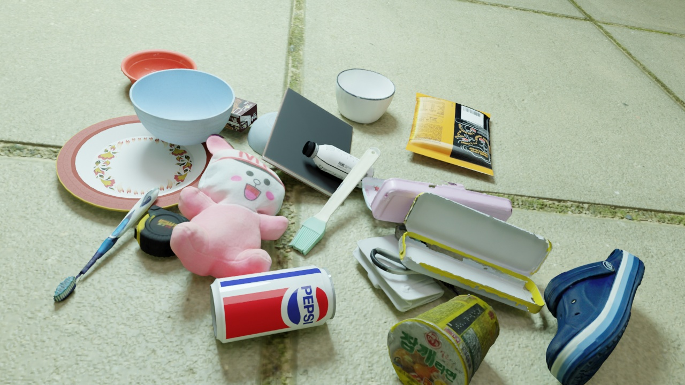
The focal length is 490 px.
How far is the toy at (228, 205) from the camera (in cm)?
64.9
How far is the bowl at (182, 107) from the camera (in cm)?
76.0
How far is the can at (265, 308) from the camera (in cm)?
55.9
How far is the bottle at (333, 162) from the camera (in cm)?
76.7
